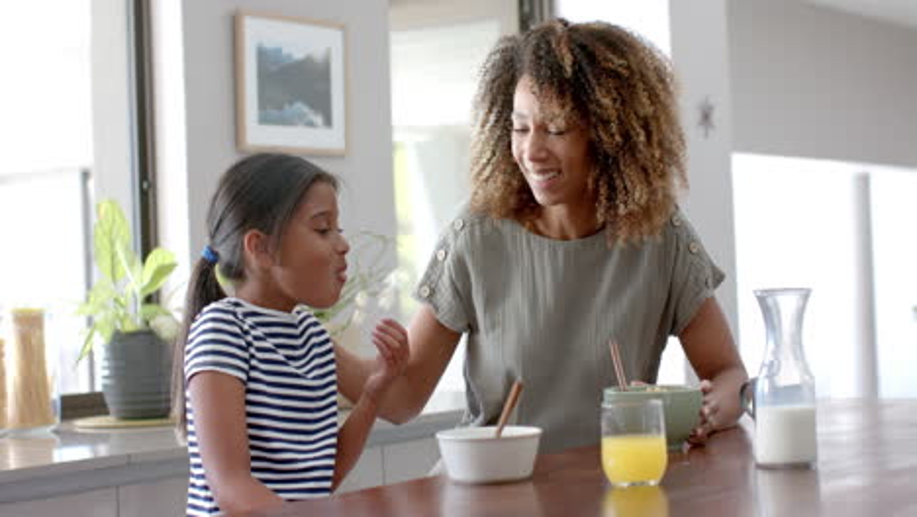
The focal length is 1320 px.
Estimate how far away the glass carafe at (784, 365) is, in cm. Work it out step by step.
Endpoints: (780, 287), (785, 466)
Real size ~ 20.7 cm
Size in pixels = sqrt((785 - 780)**2 + (466 - 287)**2) = 179 px
Depth = focal length * real size / size in pixels = 1320 * 20.7 / 179 = 152.6 cm
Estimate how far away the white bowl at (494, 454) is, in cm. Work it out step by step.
Endpoints: (440, 454), (538, 452)
Real size ~ 10.8 cm
Size in pixels = sqrt((538 - 440)**2 + (454 - 452)**2) = 98 px
Depth = focal length * real size / size in pixels = 1320 * 10.8 / 98 = 145.5 cm
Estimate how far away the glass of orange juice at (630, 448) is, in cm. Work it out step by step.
Endpoints: (634, 400), (634, 485)
Real size ~ 9.1 cm
Size in pixels = 485 - 400 = 85 px
Depth = focal length * real size / size in pixels = 1320 * 9.1 / 85 = 141.3 cm
